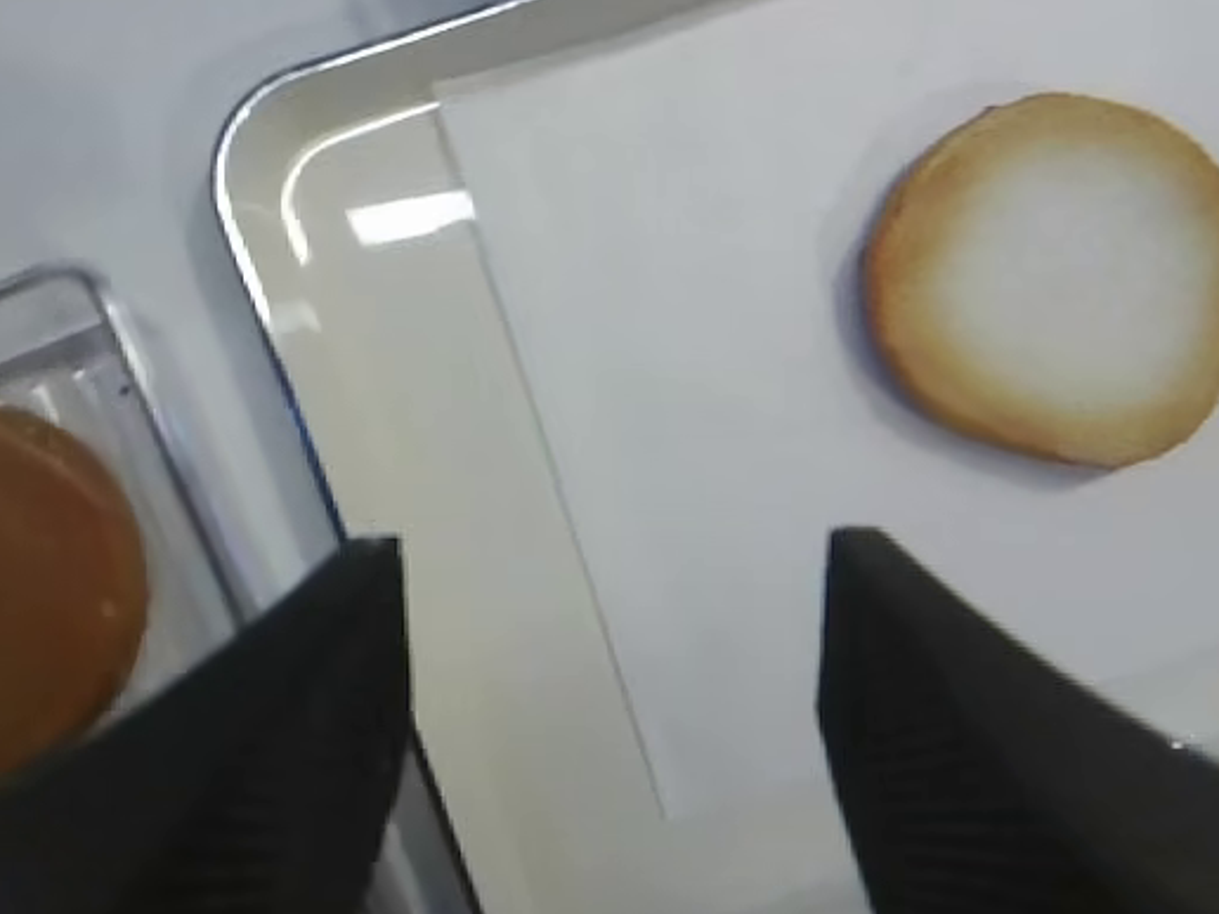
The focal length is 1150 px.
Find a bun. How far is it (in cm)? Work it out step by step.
Pixel: (1061, 268)
Edge pixels: (1005, 447), (1119, 104)
Size in pixels = √((1119 − 1005)² + (447 − 104)²) = 361 px
Actual size ≈ 9.2 cm
Distance = focal length × actual size ÷ size in pixels = 1150 × 9.2 ÷ 361 = 29.3 cm
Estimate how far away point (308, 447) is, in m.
0.28
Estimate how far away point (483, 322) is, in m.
0.30
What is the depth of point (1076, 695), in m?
0.09
